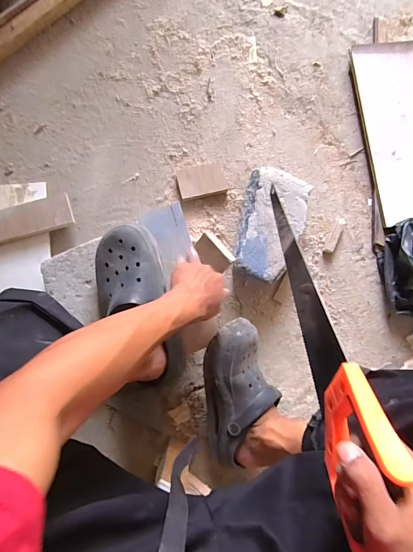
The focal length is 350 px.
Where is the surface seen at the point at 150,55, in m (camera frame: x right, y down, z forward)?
(-0.121, -0.477, 0.749)

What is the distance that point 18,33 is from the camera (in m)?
0.702

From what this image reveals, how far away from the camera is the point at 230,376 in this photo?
578 millimetres

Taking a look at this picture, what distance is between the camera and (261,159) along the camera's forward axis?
0.738 metres

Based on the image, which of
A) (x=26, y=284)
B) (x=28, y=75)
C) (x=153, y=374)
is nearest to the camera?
(x=153, y=374)

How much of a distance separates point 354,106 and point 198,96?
0.341 m

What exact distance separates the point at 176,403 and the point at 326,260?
420 millimetres

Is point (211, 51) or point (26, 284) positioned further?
point (211, 51)

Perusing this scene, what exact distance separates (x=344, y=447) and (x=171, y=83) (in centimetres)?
74.4

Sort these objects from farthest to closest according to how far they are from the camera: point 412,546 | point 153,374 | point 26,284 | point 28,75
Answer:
1. point 28,75
2. point 26,284
3. point 153,374
4. point 412,546

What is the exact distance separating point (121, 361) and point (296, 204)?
46.2cm

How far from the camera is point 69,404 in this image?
263 mm

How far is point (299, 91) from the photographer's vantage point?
0.756 metres

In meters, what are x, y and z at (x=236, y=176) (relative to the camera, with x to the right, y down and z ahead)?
(0.065, -0.210, 0.735)

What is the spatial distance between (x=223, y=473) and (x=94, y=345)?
1.639 feet

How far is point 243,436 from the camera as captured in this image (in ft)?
1.908

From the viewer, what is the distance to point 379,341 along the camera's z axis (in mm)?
710

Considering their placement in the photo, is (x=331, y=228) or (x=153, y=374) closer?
(x=153, y=374)

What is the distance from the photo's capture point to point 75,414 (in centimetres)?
27.6

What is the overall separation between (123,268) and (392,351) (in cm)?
56.5

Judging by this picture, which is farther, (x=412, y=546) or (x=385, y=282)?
(x=385, y=282)

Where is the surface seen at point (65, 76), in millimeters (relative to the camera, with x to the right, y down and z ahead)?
(-301, -424, 737)

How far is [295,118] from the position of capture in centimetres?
75.3
